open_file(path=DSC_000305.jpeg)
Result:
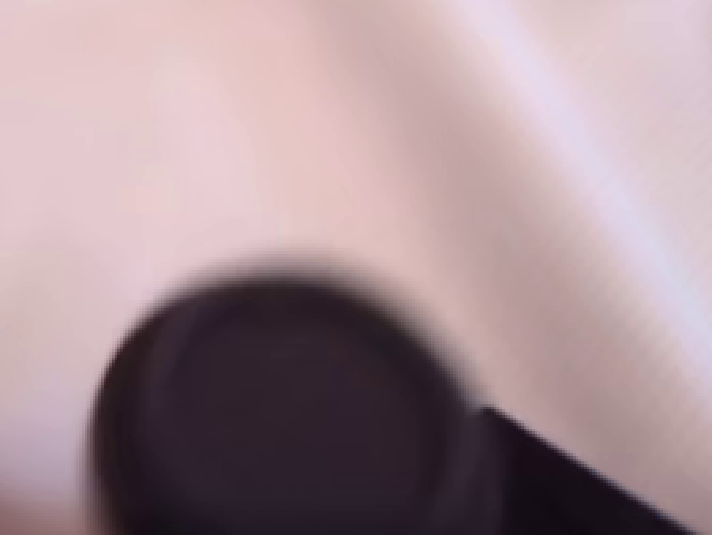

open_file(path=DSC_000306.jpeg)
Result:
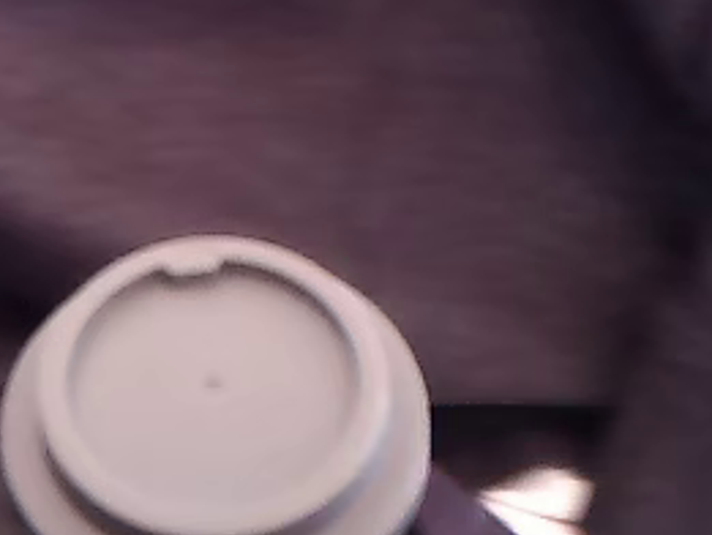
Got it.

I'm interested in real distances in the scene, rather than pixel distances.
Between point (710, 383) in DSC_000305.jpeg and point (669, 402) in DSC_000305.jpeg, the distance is 0.006 m.
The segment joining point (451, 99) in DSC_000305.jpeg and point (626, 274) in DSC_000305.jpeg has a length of 0.034 m.
